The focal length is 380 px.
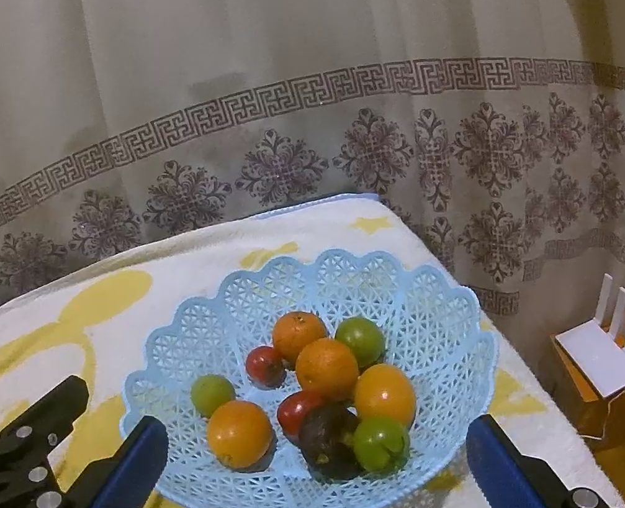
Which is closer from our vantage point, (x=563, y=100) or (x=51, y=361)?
(x=51, y=361)

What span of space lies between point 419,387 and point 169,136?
494 millimetres

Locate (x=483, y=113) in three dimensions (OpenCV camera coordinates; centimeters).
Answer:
(24.9, -21.7, 50.4)

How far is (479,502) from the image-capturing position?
0.485ft

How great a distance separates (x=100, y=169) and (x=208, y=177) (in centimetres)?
18.1

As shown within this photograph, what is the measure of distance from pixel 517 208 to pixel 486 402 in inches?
19.65

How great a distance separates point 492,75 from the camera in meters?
0.466

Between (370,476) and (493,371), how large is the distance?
0.265 ft

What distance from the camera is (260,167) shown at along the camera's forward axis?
0.589 metres

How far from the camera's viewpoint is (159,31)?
45.8 centimetres

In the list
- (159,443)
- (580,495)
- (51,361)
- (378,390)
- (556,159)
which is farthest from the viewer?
(556,159)

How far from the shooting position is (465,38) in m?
0.452

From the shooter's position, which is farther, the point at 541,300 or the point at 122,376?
the point at 541,300

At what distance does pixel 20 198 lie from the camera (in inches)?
19.40

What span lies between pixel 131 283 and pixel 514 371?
45.1 centimetres

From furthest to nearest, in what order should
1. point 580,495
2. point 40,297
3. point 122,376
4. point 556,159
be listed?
point 556,159 > point 40,297 > point 122,376 > point 580,495

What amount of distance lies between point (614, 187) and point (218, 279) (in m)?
0.835

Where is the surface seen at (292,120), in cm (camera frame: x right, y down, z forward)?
(-3.0, -20.3, 55.5)

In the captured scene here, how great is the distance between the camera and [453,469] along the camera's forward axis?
17.0 centimetres

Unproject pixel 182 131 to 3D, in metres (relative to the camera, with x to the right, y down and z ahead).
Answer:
(-0.192, -0.190, 0.534)

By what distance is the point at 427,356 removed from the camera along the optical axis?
0.229m

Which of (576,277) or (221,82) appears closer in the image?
(221,82)

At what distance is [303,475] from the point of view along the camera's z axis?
0.185 m
